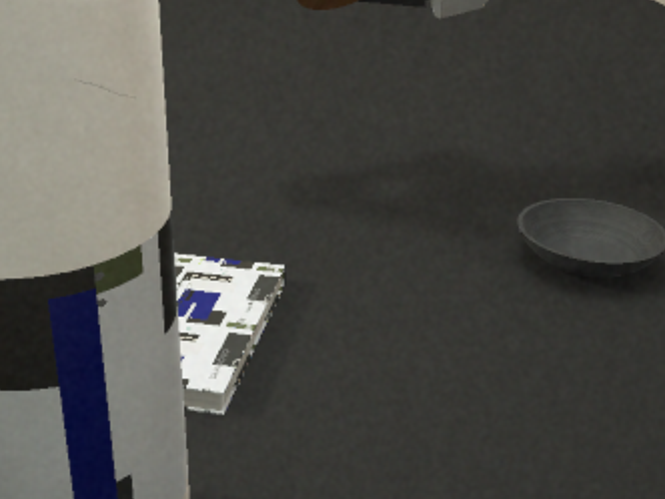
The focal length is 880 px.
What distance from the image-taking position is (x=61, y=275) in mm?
257

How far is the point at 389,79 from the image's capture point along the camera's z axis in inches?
37.72

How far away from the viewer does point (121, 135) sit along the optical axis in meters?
0.252

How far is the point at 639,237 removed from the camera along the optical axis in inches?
23.63

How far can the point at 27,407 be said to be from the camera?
0.274 m

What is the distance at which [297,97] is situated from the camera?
2.945 ft

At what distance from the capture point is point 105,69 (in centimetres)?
24.0
